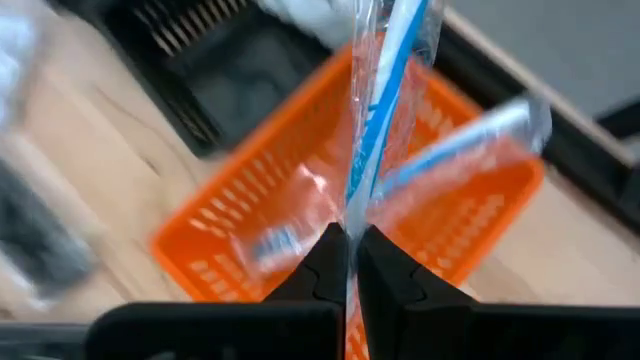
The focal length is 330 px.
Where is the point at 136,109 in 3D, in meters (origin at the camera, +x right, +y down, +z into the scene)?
(-0.124, -0.049, 0.219)

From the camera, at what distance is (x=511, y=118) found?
0.143 m

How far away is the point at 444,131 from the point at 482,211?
0.155 ft

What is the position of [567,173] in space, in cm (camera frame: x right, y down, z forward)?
(15.5, -0.5, 20.2)

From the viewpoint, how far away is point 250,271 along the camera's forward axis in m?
0.180

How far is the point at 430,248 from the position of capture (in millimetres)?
177

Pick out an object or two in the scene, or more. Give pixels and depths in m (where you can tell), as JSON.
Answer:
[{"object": "blue-and-white toothbrush", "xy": [385, 85]}, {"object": "orange bin", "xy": [250, 215], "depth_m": 0.182}]

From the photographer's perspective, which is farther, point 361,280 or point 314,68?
point 314,68

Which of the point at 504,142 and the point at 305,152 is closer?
the point at 504,142

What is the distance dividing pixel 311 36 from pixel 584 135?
184 millimetres

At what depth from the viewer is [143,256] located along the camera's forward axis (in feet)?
0.647

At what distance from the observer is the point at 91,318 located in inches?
7.45

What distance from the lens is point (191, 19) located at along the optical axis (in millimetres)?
213

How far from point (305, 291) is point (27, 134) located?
0.824 feet

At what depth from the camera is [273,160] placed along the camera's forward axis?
0.170m

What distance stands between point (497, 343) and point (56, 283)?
242mm

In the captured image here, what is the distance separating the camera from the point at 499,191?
0.159 m

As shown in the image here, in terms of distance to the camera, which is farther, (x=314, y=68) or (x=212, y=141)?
(x=314, y=68)
